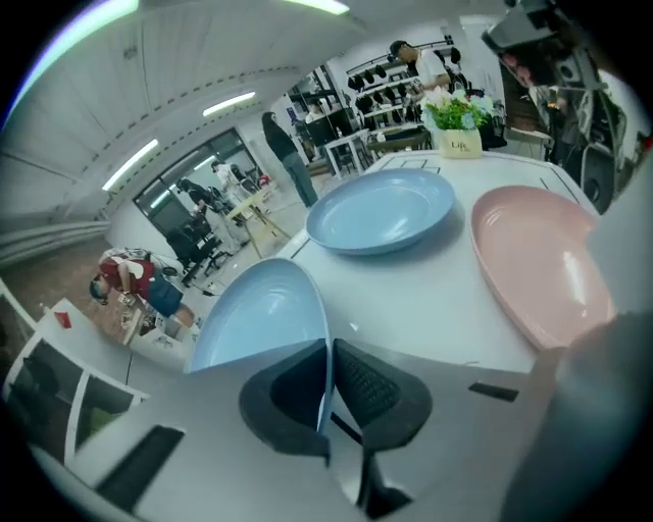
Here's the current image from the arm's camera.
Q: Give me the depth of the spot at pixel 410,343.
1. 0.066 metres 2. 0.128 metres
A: 2
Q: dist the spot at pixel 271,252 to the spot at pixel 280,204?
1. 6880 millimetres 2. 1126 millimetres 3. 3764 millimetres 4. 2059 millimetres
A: 4
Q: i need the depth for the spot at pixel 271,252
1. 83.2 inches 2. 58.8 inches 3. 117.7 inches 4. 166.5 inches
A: 1
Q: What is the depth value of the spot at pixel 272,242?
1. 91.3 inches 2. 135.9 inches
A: 1
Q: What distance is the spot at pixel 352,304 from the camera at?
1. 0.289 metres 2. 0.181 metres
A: 2
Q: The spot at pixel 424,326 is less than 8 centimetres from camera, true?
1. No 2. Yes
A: 1
